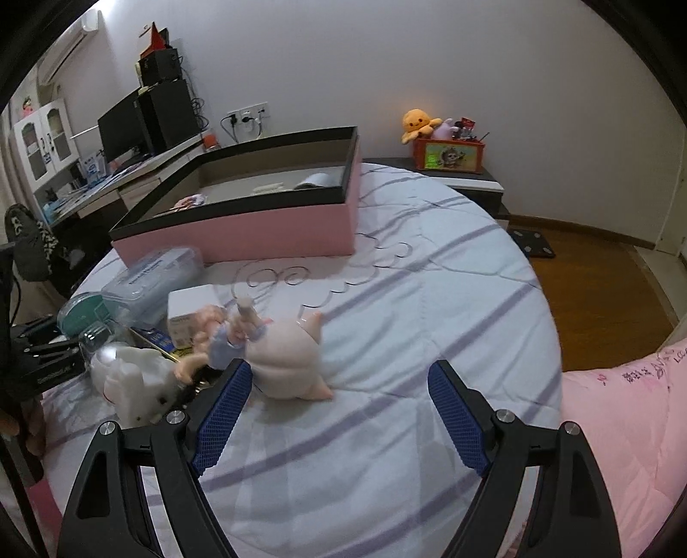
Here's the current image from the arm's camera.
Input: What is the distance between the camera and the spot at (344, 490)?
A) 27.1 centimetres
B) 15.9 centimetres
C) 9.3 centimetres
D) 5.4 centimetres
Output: C
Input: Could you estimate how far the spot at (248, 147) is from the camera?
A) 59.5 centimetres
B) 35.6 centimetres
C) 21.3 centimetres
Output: B
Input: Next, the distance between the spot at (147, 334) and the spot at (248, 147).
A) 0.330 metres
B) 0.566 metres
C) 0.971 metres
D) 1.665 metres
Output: A
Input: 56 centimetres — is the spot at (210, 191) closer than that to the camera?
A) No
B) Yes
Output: B
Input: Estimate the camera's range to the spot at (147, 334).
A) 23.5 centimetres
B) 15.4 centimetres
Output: B
